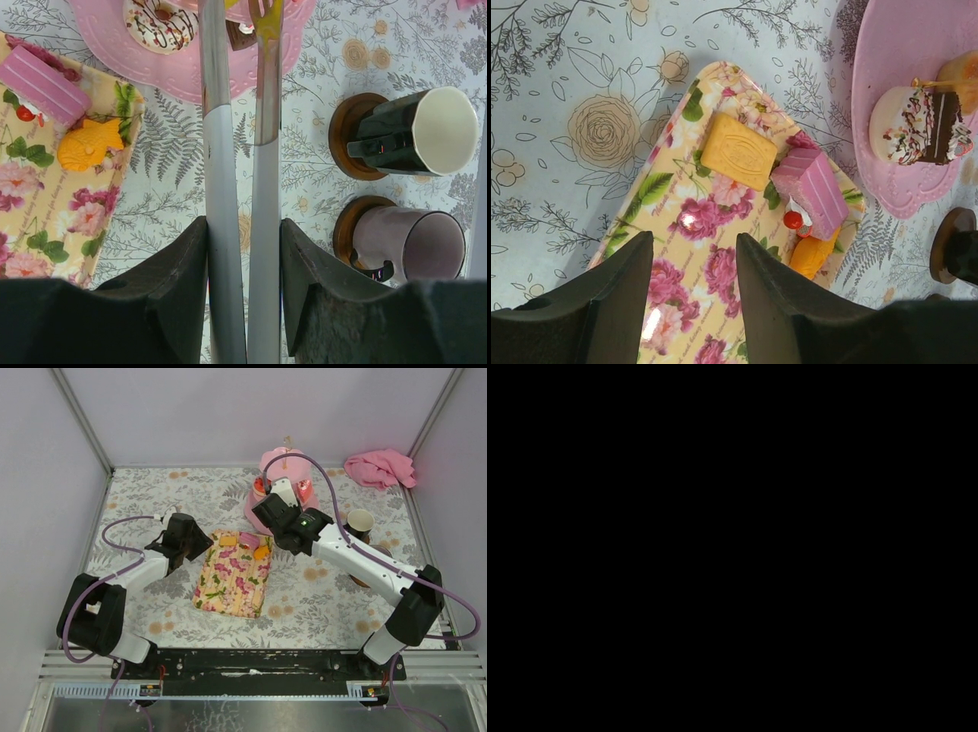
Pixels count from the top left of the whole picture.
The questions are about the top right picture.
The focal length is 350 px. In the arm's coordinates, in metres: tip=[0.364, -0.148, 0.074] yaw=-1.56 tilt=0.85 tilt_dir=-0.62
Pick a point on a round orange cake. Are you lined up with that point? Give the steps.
Round orange cake: at (968, 67)
Going straight down, the gripper lands at: (634, 207)
Gap right in the picture ≈ 0.334 m
Gap up in the picture ≈ 0.102 m
Picture right, in the arm's axes = (cos(yaw), sin(yaw)) = (cos(-1.56), sin(-1.56)) = (0.011, -1.000)
Picture up, in the arm's axes = (-sin(yaw), cos(yaw)) = (1.000, 0.011)
Move = gap right × picture right + gap up × picture up = 0.334 × (0.011, -1.000) + 0.102 × (1.000, 0.011) = (0.106, -0.333) m
New position = tip + move = (0.364, -0.148) + (0.106, -0.333) = (0.470, -0.481) m
Distance to move = √(0.106² + (-0.333)²) = 0.349 m
Lined up (within 0.02 m)? 0.349 ≥ 0.02, so no
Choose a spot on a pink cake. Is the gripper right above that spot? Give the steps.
Pink cake: at (809, 180)
Going straight down, the gripper lands at: (634, 207)
Gap right in the picture ≈ 0.116 m
Gap up in the picture ≈ 0.010 m
Picture right, in the arm's axes = (cos(yaw), sin(yaw)) = (cos(-1.56), sin(-1.56)) = (0.011, -1.000)
Picture up, in the arm's axes = (-sin(yaw), cos(yaw)) = (1.000, 0.011)
Move = gap right × picture right + gap up × picture up = 0.116 × (0.011, -1.000) + 0.010 × (1.000, 0.011) = (0.011, -0.116) m
New position = tip + move = (0.364, -0.148) + (0.011, -0.116) = (0.375, -0.264) m
Distance to move = √(0.011² + (-0.116)²) = 0.117 m
Lined up (within 0.02 m)? 0.117 ≥ 0.02, so no
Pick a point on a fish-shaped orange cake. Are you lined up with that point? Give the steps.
Fish-shaped orange cake: at (813, 251)
Going straight down, the gripper lands at: (634, 207)
Gap right in the picture ≈ 0.141 m
Gap up in the picture ≈ -0.052 m
Picture right, in the arm's axes = (cos(yaw), sin(yaw)) = (cos(-1.56), sin(-1.56)) = (0.011, -1.000)
Picture up, in the arm's axes = (-sin(yaw), cos(yaw)) = (1.000, 0.011)
Move = gap right × picture right + gap up × picture up = 0.141 × (0.011, -1.000) + (-0.052) × (1.000, 0.011) = (-0.050, -0.142) m
New position = tip + move = (0.364, -0.148) + (-0.050, -0.142) = (0.314, -0.290) m
Distance to move = √((-0.050)² + (-0.142)²) = 0.151 m
Lined up (within 0.02 m)? 0.151 ≥ 0.02, so no
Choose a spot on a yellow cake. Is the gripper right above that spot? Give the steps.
Yellow cake: at (738, 150)
Going straight down, the gripper lands at: (634, 207)
Gap right in the picture ≈ 0.068 m
Gap up in the picture ≈ 0.031 m
Picture right, in the arm's axes = (cos(yaw), sin(yaw)) = (cos(-1.56), sin(-1.56)) = (0.011, -1.000)
Picture up, in the arm's axes = (-sin(yaw), cos(yaw)) = (1.000, 0.011)
Move = gap right × picture right + gap up × picture up = 0.068 × (0.011, -1.000) + 0.031 × (1.000, 0.011) = (0.032, -0.068) m
New position = tip + move = (0.364, -0.148) + (0.032, -0.068) = (0.396, -0.216) m
Distance to move = √(0.032² + (-0.068)²) = 0.075 m
Lined up (within 0.02 m)? 0.075 ≥ 0.02, so no
